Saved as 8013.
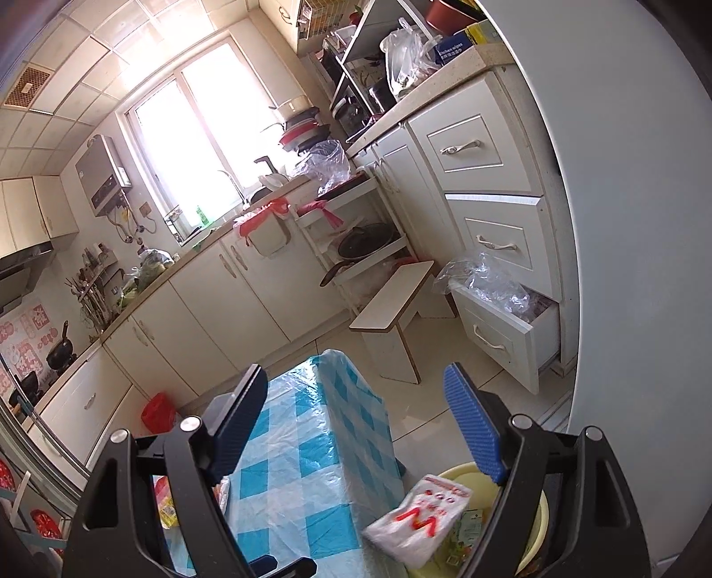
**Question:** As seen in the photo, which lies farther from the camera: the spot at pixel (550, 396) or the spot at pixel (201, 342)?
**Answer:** the spot at pixel (201, 342)

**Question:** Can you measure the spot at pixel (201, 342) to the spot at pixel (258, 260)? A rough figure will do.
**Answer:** 2 feet

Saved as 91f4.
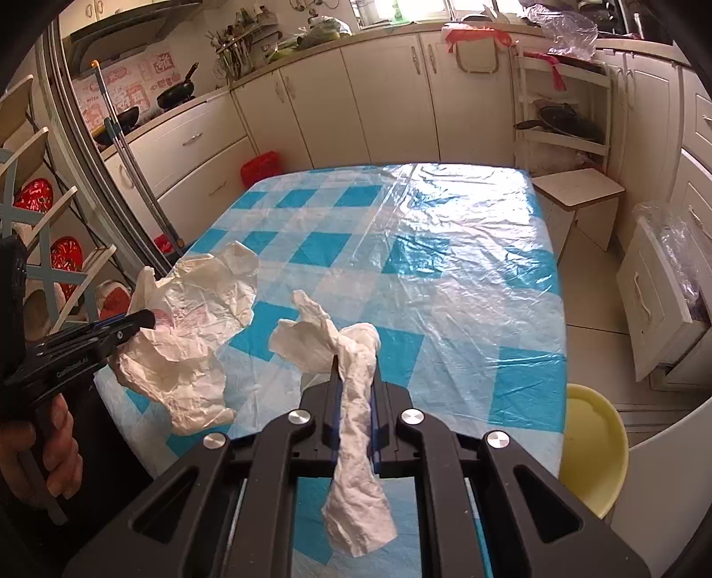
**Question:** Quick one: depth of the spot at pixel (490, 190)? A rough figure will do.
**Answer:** 1 foot

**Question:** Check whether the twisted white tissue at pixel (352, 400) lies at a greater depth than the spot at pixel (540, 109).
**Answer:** no

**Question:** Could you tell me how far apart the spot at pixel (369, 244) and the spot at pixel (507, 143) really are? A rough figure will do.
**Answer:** 4 feet

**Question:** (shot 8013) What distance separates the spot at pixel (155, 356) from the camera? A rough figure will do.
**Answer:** 4 feet

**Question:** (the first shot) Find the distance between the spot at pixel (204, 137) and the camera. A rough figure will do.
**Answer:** 5 feet

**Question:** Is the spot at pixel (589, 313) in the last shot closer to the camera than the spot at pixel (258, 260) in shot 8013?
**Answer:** yes

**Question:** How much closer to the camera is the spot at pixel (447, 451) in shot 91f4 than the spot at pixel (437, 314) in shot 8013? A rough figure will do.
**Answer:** 3 feet

